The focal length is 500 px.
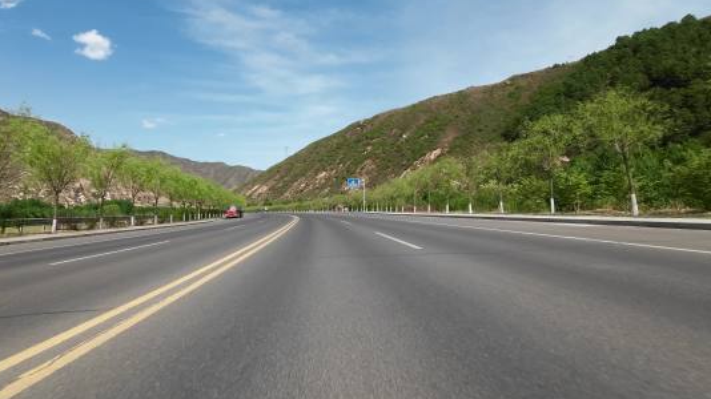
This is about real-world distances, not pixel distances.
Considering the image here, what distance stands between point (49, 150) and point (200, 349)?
1299 inches

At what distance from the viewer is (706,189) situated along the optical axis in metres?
28.3

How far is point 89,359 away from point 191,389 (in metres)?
1.13

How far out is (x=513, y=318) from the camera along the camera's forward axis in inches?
193

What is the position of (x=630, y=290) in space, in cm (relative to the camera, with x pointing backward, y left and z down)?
(-627, -324, 107)

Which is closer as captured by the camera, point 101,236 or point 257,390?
point 257,390

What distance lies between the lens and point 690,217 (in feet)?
84.7

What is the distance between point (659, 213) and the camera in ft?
102

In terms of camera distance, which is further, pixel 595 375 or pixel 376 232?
pixel 376 232

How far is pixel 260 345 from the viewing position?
4067mm

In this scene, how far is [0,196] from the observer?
6802 cm

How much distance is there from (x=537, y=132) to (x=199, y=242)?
34.6m

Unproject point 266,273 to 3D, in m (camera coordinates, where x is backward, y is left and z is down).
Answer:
(-8.75, 1.56, 1.29)

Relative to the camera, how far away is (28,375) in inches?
127

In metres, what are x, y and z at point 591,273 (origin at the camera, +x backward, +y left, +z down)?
(-7.84, -3.50, 1.09)

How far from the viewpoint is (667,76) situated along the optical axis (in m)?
73.0

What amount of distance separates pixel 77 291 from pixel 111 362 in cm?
385

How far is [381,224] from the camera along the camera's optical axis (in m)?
31.5

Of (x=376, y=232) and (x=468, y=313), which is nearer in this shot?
(x=468, y=313)

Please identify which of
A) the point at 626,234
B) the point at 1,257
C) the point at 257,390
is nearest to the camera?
the point at 257,390

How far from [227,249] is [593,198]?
1393 inches

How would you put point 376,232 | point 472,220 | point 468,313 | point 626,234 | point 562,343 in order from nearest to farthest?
point 562,343 → point 468,313 → point 626,234 → point 376,232 → point 472,220

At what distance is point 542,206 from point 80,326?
46.2 meters
